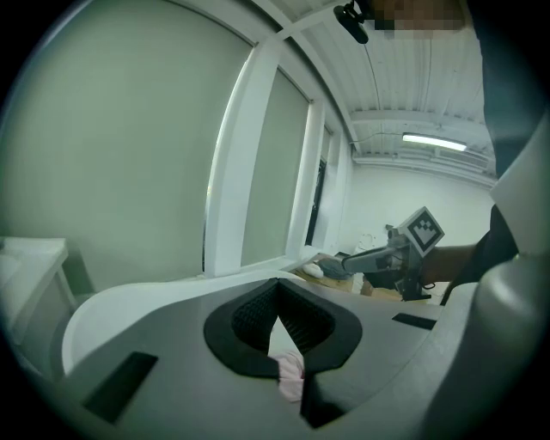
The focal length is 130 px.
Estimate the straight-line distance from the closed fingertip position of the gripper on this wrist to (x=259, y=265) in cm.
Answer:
131.5

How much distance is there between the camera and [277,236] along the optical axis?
1511mm

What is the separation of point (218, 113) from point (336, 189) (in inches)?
87.03

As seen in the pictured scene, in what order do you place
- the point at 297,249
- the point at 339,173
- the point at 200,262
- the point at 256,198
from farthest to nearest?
the point at 339,173, the point at 297,249, the point at 256,198, the point at 200,262

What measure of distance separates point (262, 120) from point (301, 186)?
933 millimetres

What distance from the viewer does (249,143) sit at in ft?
2.646

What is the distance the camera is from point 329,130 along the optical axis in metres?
2.160

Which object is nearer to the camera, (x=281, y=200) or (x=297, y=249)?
(x=281, y=200)

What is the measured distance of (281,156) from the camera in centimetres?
130.1

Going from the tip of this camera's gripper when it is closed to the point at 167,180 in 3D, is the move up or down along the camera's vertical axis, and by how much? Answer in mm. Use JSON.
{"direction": "up", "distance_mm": 267}

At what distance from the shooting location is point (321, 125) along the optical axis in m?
1.484

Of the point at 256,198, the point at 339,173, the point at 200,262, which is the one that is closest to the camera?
the point at 200,262

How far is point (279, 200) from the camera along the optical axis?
1.415 meters

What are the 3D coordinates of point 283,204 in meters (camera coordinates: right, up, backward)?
(0.077, 0.135, -1.480)

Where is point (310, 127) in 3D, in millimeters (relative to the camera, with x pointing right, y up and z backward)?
(463, 1208, -1527)

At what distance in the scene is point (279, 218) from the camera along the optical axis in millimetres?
1476

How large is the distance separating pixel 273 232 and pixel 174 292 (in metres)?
1.078

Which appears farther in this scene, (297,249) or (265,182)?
(297,249)

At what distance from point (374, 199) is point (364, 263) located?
3.682 m

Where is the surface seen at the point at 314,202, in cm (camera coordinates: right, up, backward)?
(71.8, 26.7, -235.5)

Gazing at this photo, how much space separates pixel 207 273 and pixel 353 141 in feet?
11.705

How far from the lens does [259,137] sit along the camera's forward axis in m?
0.851

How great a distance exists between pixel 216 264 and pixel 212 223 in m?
0.279

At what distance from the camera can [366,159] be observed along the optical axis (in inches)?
112.54

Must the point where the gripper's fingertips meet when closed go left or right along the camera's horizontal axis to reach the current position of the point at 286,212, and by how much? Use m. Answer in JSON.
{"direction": "right", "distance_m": 0.115}

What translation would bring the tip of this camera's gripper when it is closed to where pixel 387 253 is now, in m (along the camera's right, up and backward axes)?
(0.184, -0.010, -0.071)
